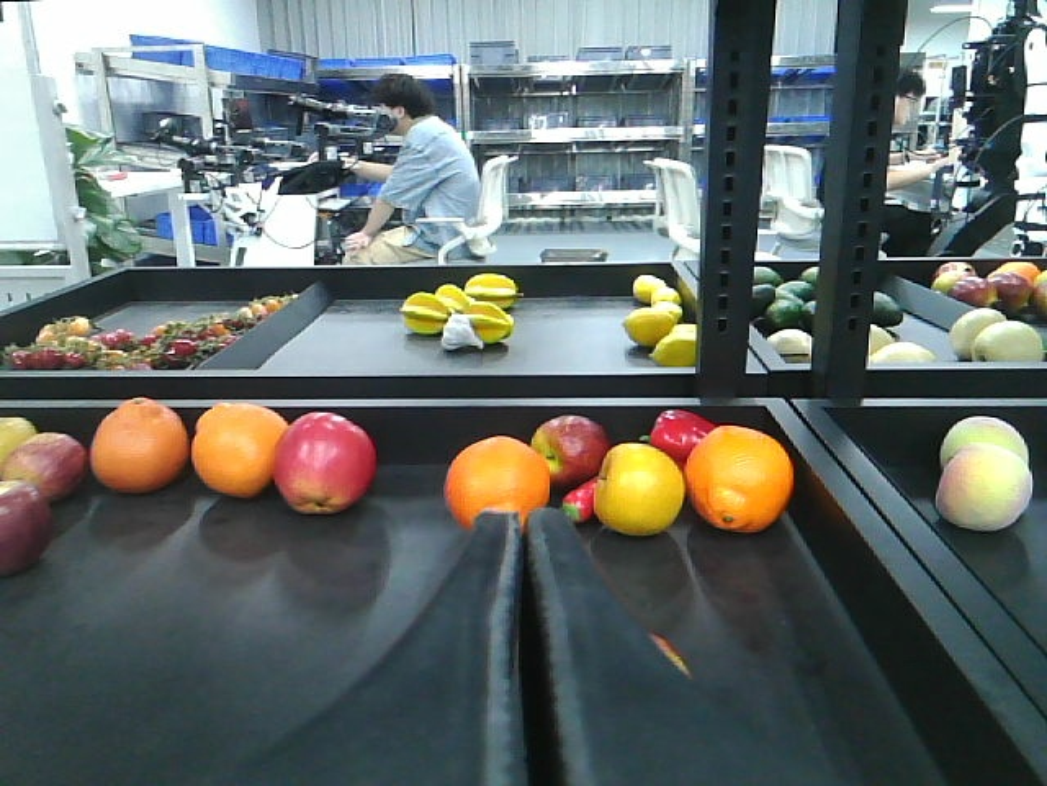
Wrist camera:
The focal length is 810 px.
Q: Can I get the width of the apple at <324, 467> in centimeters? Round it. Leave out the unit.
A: 9
